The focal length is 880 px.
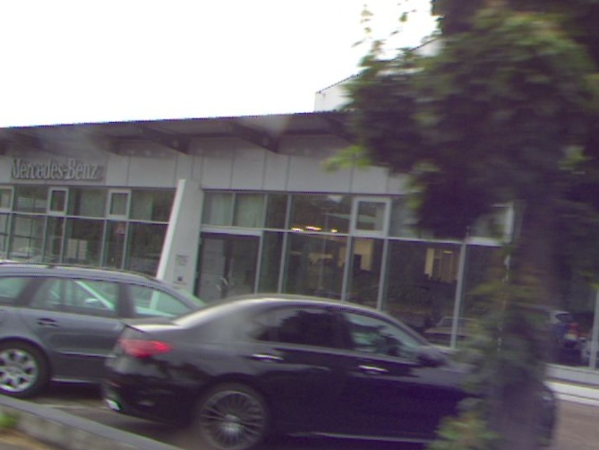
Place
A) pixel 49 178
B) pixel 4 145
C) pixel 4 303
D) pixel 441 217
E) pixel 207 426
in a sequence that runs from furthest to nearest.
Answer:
pixel 4 145 > pixel 49 178 > pixel 4 303 > pixel 207 426 > pixel 441 217

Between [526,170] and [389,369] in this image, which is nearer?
[526,170]

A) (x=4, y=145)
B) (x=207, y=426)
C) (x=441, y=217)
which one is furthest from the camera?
(x=4, y=145)

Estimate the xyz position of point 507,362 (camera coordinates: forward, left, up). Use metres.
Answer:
(5.91, -1.41, -0.90)

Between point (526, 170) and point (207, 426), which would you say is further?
point (207, 426)

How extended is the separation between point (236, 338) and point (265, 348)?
0.27 meters

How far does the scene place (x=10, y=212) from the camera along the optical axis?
3434 cm

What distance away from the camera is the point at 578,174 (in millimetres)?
6986

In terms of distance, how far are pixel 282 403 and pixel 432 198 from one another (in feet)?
8.78

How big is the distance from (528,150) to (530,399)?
5.86 feet

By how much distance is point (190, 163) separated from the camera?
87.1 ft

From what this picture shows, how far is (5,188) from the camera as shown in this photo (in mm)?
34771

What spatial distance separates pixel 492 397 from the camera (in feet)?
20.5

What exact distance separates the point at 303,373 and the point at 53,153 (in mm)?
24937

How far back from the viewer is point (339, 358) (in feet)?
28.1

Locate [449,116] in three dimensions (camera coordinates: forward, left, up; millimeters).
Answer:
(5622, -953, 668)

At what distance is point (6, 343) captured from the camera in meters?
10.5

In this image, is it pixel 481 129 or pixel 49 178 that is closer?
pixel 481 129

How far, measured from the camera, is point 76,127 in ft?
92.8

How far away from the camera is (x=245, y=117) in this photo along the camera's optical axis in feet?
72.9

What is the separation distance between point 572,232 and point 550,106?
4.04ft

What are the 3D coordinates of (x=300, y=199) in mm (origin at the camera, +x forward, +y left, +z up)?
(24539, -103, 643)

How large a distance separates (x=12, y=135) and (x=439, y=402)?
2475 cm
